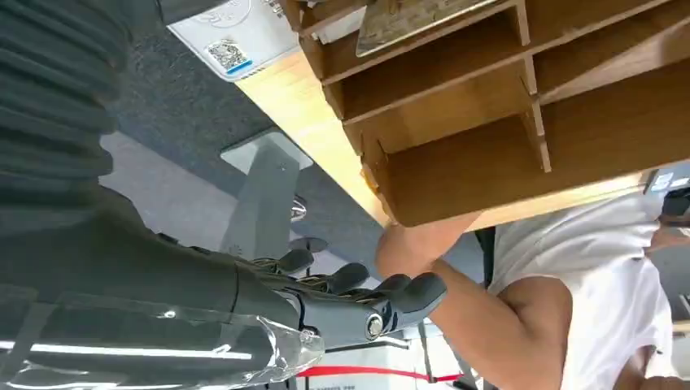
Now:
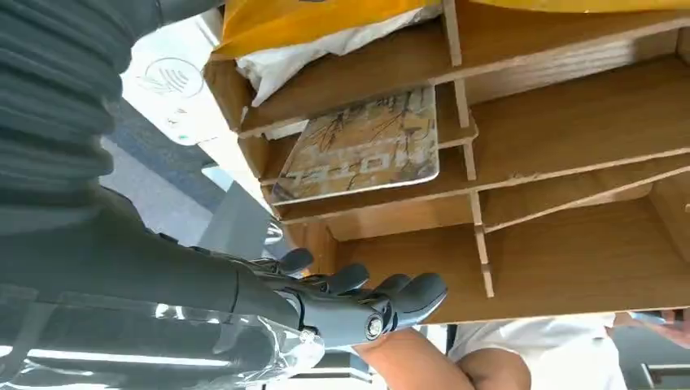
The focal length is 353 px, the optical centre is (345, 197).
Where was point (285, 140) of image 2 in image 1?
[337, 42]
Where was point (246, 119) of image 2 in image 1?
[304, 19]
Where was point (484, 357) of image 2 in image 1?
[524, 286]
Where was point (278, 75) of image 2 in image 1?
out of view
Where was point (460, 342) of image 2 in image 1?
[499, 276]
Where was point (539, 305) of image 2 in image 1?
[597, 171]
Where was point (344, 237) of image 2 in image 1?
[394, 149]
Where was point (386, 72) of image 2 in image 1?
out of view
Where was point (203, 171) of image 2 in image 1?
[219, 156]
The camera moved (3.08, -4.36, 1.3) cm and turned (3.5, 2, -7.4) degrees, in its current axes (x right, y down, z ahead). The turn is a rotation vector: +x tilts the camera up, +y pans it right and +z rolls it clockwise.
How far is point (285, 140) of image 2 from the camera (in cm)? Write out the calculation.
In image 1: (337, 42)
Lens distortion: small
Without the rotation = (337, 42) rotated by (-3.5, -2, 7.4) degrees = (343, 66)
Disparity in y = 66 − 140 = -74 px
Pixels from centre = 66 − 197 = -131 px
Depth = (focal length × move down − pixels from centre × move ahead) / disparity = (353 × (-4.36) − (-131) × 1.3) / (-74) = (-1539.08 − (-170.3)) / (-74) = -1368.78 / (-74) = 18.5 cm
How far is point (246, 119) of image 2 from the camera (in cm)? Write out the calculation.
In image 1: (304, 19)
Lens distortion: small
Without the rotation = (304, 19) rotated by (-3.5, -2, 7.4) degrees = (314, 40)
Disparity in y = 40 − 119 = -79 px
Pixels from centre = 40 − 197 = -157 px
Depth = (focal length × move down − pixels from centre × move ahead) / disparity = (353 × (-4.36) − (-157) × 1.3) / (-79) = (-1539.08 − (-204.1)) / (-79) = -1334.98 / (-79) = 16.9 cm
